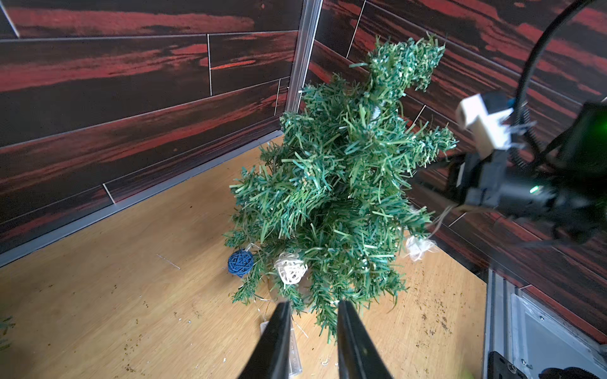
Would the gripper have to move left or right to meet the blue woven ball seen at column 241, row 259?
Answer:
Left.
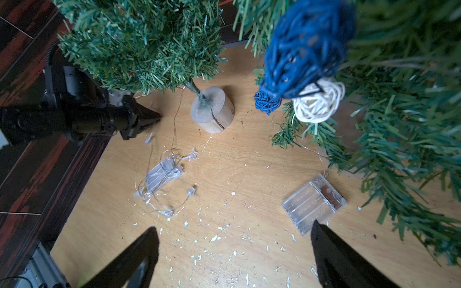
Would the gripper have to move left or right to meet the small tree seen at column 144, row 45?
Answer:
Left.
